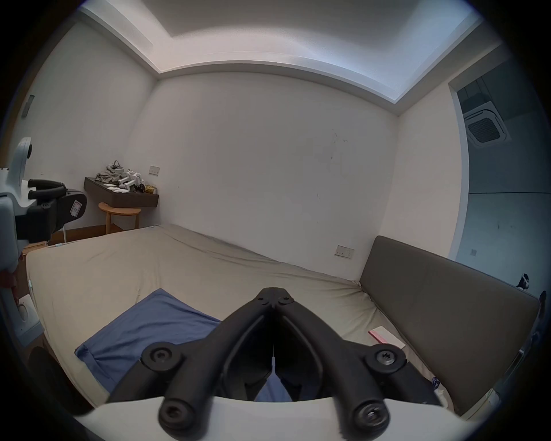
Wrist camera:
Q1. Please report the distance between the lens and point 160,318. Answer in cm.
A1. 42

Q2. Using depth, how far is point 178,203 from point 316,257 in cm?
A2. 148

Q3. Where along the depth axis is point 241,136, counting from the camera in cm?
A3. 139

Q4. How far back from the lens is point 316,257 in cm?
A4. 143

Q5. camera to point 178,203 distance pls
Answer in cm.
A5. 150

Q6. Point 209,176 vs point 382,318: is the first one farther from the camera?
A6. yes

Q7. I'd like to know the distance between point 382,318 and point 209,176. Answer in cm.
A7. 184

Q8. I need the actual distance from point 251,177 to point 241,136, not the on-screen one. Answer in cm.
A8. 42

